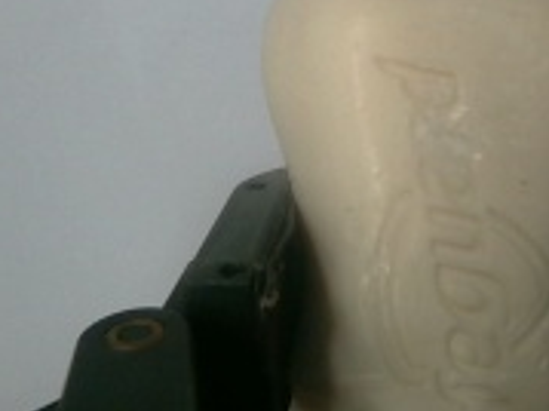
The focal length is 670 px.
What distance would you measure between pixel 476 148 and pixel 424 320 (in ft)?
0.061

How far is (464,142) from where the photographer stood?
0.067 m

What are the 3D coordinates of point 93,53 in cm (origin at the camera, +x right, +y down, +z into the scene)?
(-5.0, -4.3, 19.7)

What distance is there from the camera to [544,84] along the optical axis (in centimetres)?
6.7

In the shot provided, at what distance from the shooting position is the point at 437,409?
0.067 m

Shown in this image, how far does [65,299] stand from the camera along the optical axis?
0.200m

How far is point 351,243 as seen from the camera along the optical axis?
2.78 inches

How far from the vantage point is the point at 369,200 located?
2.72 inches

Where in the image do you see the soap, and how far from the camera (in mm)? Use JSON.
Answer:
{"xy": [443, 240], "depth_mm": 67}

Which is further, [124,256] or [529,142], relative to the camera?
[124,256]

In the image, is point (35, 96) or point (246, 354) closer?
point (246, 354)

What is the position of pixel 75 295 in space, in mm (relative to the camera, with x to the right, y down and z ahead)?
(-56, 26, 200)

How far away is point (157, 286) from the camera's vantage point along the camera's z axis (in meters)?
0.196

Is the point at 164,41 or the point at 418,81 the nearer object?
the point at 418,81

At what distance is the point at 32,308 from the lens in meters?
0.202

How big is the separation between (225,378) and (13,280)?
0.496 ft

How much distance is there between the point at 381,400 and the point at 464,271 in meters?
0.016

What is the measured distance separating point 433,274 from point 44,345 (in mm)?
160
